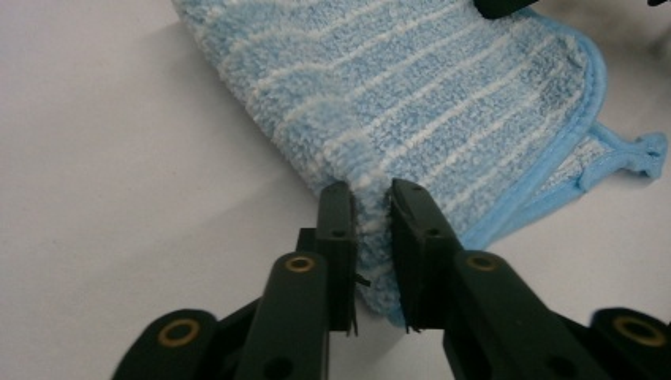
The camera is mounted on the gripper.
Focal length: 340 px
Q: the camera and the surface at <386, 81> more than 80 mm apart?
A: Yes.
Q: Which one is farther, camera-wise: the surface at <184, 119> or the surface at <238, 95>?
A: The surface at <184, 119> is further.
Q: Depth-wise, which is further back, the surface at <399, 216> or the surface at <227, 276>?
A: The surface at <227, 276>.
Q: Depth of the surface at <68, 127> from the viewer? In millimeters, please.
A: Its depth is about 117 mm.
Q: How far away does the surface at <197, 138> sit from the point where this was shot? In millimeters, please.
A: Roughly 125 mm.
